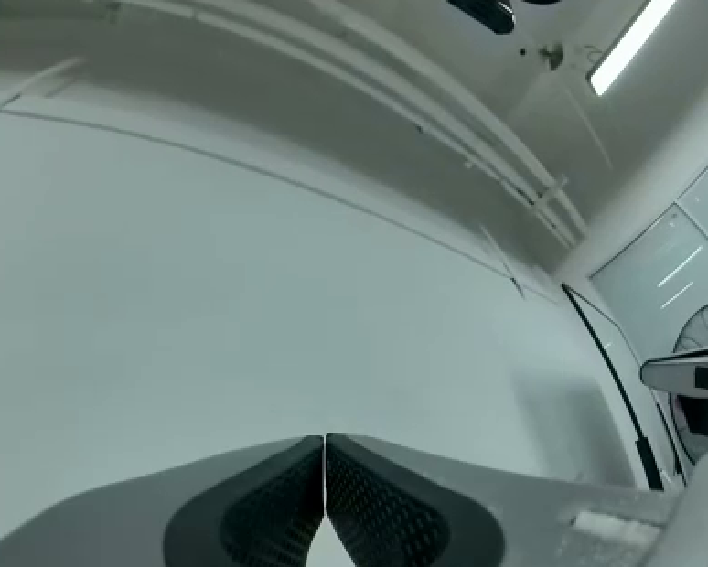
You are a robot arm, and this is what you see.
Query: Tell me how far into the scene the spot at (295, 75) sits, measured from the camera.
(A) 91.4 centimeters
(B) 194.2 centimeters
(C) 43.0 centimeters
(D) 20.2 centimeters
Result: B
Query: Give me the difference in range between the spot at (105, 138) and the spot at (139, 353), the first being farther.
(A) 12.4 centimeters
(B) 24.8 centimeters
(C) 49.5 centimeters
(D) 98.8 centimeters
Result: B
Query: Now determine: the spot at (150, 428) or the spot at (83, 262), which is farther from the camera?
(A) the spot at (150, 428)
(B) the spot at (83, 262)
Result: B
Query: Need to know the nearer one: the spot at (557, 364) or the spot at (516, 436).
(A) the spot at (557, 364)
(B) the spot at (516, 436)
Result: B
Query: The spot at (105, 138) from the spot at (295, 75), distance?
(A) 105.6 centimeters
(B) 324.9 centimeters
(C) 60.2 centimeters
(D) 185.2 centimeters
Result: D
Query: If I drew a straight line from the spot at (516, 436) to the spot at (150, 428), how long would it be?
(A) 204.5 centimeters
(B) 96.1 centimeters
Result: B
